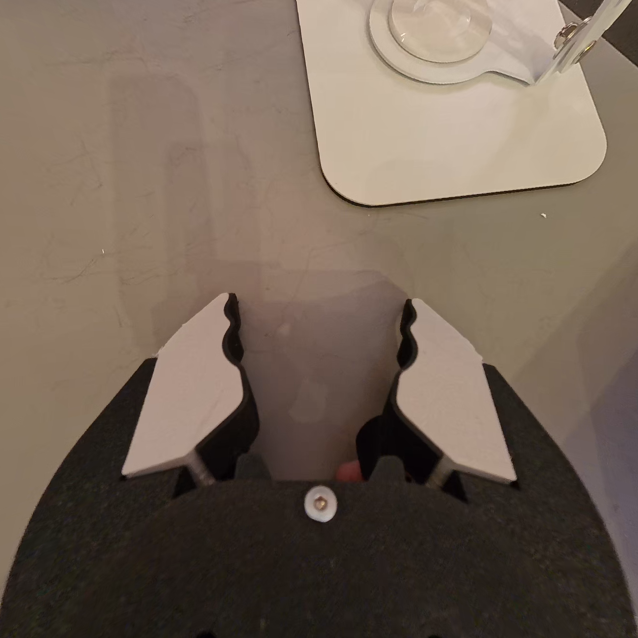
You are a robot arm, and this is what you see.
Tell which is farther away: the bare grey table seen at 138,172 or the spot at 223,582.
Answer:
The bare grey table seen at 138,172
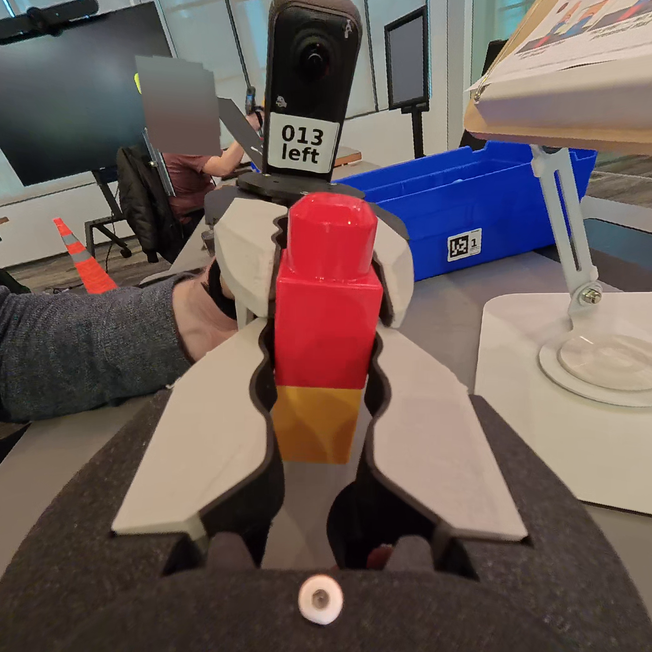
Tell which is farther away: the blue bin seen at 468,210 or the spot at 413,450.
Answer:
The blue bin seen at 468,210
